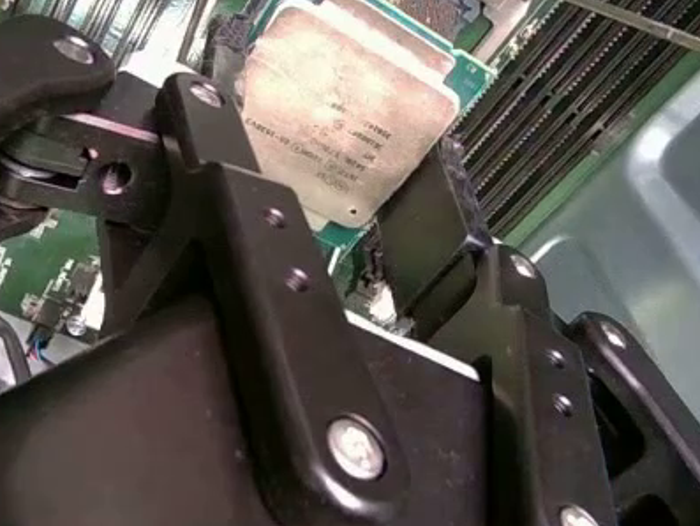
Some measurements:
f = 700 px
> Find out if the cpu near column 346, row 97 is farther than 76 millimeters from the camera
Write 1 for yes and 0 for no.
1
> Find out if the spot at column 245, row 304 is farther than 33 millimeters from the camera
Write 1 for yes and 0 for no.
1
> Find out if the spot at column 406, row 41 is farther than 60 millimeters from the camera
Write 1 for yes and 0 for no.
1
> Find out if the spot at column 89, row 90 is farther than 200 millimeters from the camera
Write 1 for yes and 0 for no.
0
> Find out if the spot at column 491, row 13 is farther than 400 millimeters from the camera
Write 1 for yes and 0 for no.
0
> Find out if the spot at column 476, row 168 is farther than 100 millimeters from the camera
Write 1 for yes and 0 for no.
1
